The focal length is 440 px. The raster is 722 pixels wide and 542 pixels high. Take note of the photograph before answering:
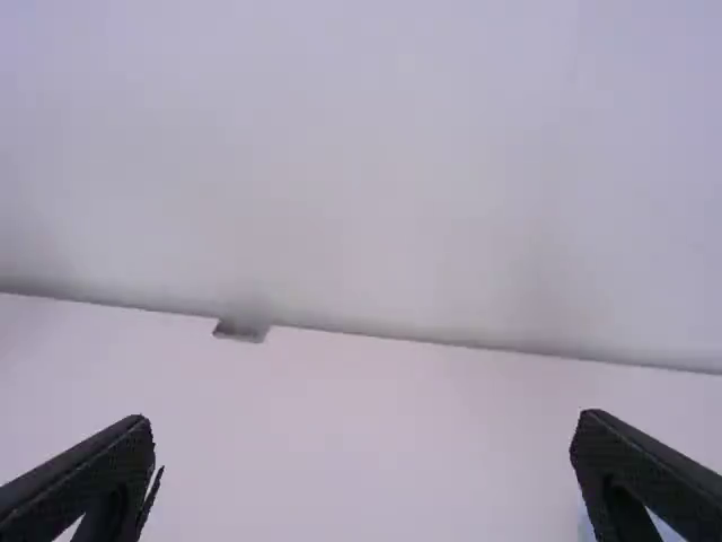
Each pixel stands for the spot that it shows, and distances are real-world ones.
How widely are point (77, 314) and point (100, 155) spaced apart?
0.730 ft

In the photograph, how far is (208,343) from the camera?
527 millimetres

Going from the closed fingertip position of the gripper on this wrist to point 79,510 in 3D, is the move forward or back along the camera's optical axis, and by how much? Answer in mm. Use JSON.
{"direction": "back", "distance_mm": 23}

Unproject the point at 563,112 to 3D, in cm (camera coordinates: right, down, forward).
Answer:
(16.7, -13.6, 36.5)

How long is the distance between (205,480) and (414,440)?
0.638 feet

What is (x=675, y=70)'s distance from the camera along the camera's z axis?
13.09 inches

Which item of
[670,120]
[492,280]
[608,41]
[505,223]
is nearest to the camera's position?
[608,41]

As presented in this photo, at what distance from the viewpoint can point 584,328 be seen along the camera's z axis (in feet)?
1.644

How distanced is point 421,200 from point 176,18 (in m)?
0.267

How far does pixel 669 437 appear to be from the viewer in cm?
42.4

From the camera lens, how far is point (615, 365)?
1.632 ft

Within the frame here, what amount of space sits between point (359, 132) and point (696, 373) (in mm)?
475

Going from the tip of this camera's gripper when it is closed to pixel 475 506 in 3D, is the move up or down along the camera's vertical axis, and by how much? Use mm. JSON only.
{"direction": "down", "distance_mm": 161}

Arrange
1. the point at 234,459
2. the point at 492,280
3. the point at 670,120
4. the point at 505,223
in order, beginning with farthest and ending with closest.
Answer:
the point at 492,280 → the point at 505,223 → the point at 234,459 → the point at 670,120

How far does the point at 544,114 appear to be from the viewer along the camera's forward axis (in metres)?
0.369

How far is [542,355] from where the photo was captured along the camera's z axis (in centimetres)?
53.7

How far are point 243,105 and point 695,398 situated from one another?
544 mm

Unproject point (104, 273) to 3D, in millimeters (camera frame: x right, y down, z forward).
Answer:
(-341, -3, 581)

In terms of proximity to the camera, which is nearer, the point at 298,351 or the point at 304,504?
the point at 304,504

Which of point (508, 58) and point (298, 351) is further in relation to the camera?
point (298, 351)

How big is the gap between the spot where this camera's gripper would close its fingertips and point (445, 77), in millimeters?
341

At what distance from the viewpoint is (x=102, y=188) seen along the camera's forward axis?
49.5 centimetres

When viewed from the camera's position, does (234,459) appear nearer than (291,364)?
Yes

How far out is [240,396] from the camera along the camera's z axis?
1.529ft

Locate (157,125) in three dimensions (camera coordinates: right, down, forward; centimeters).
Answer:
(-20.4, -14.9, 43.6)

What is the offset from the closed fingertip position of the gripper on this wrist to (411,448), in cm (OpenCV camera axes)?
(4.5, 12.8, 32.3)

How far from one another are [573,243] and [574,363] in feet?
0.488
